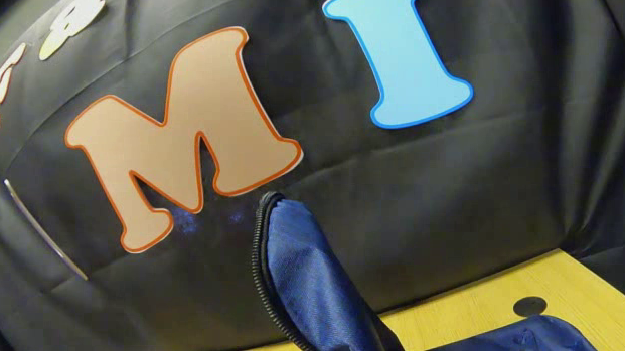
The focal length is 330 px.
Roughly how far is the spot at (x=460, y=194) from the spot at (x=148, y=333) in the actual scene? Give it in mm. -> Measured in 3D, the distance from the spot at (x=460, y=194) to the spot at (x=148, y=333) is 670 millimeters.
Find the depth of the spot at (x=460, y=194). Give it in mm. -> In camera coordinates, the spot at (x=460, y=194) has a depth of 427 millimeters.
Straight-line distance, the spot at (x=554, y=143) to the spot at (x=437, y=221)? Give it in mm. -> Measured point to point, the spot at (x=554, y=143) and the spot at (x=437, y=221) are 242 millimeters apart.
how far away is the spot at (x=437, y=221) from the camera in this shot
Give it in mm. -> The distance between the lens and the spot at (x=437, y=221) is 437 millimeters.
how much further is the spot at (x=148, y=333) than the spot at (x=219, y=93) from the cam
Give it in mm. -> Relative to the camera, the spot at (x=148, y=333) is deeper than the spot at (x=219, y=93) by 118 millimeters.
